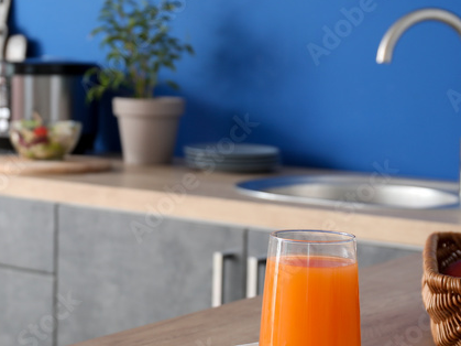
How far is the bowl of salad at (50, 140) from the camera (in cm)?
279.9
